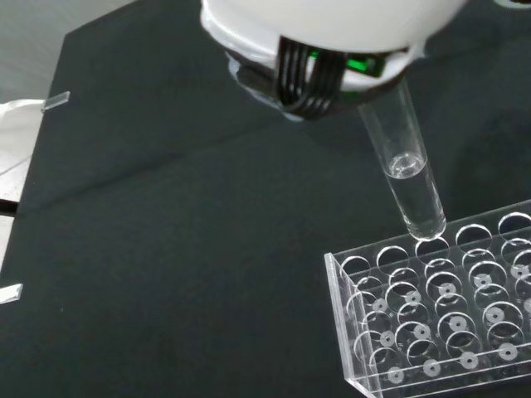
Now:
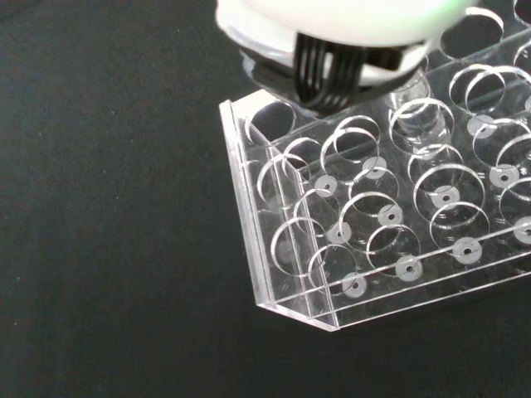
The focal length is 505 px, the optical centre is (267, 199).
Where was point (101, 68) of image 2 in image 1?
[199, 226]
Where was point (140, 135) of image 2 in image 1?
[228, 279]
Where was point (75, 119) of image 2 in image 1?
[179, 262]
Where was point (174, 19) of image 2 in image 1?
[254, 197]
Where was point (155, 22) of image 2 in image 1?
[240, 197]
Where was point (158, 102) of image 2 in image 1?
[242, 256]
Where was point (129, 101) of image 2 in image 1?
[220, 253]
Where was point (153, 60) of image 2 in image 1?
[238, 225]
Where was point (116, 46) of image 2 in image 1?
[211, 211]
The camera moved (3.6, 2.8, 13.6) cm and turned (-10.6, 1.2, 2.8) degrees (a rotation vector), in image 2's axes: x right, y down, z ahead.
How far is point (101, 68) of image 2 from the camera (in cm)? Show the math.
In image 1: (199, 226)
Lens distortion: small
Corrected for the turn = (199, 226) rotated by (10.6, -1.2, -2.8) degrees = (187, 136)
Shift in x = 187 - 101 = 86 px
Pixels from centre = 187 - 267 = -80 px
Depth = (focal length × move right - pixels from centre × move ahead) / shift = (505 × 3.6 - (-80) × 13.6) / 86 = (1818 - (-1088)) / 86 = 2906 / 86 = 33.8 cm
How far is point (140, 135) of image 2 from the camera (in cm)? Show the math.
In image 1: (228, 279)
Lens distortion: small
Corrected for the turn = (228, 279) rotated by (10.6, -1.2, -2.8) degrees = (220, 187)
Shift in x = 220 - 140 = 80 px
Pixels from centre = 220 - 267 = -47 px
Depth = (focal length × move right - pixels from centre × move ahead) / shift = (505 × 3.6 - (-47) × 13.6) / 80 = (1818 - (-639.2)) / 80 = 2457.2 / 80 = 30.7 cm
